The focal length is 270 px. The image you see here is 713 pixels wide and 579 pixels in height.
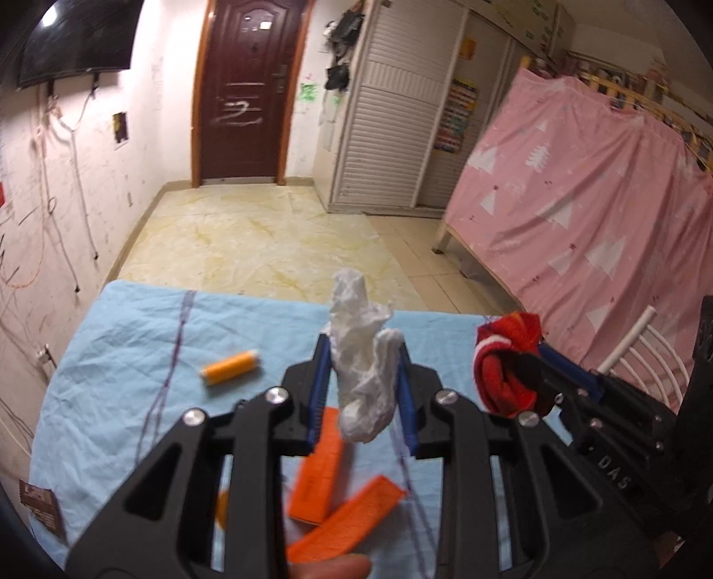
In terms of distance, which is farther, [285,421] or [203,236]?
[203,236]

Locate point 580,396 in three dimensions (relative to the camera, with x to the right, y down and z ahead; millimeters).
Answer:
(112, 58, 97)

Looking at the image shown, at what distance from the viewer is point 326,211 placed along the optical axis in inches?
84.83

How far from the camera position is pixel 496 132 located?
1.407m

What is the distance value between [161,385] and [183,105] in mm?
2477

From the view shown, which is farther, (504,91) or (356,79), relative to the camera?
(504,91)

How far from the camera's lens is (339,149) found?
182.9 centimetres

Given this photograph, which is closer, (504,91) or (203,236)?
(203,236)

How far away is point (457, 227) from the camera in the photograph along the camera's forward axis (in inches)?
69.19

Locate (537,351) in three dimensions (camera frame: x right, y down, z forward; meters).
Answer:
(0.112, 0.044, 0.145)

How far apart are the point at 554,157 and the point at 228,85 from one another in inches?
96.09

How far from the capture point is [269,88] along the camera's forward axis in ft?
5.978

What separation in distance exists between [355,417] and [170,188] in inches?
108.12

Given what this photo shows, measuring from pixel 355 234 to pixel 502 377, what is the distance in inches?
74.07

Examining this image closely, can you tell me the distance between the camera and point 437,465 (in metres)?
0.187

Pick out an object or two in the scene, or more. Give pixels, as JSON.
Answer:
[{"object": "blue cloth", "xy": [125, 348]}]

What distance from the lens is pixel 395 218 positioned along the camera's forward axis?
232.2cm

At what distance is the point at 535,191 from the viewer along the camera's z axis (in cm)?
123.6
